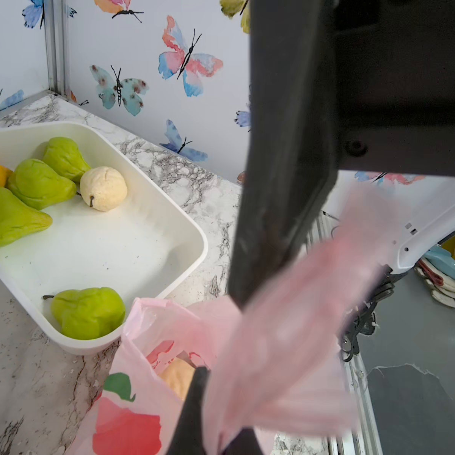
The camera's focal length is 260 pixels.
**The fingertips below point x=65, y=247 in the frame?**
yes

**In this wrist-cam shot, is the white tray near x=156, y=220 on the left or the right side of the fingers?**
left

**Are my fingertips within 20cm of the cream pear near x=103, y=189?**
no

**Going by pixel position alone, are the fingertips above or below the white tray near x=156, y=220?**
below

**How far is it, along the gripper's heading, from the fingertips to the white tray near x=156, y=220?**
35.2cm

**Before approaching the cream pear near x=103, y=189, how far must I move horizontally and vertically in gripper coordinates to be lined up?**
16.8cm to the left, 3.9cm down

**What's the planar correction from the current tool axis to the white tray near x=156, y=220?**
9.2cm to the left, 10.0cm down

